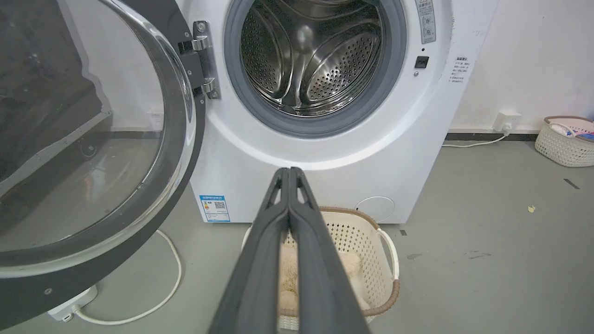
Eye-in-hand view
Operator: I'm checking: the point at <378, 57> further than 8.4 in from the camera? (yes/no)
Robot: yes
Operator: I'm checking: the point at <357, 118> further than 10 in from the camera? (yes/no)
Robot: yes
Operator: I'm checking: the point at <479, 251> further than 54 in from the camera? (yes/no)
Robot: no
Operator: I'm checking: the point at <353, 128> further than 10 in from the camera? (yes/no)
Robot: yes
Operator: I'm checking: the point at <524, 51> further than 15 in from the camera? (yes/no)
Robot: yes
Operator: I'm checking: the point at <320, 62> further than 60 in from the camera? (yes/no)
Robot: no
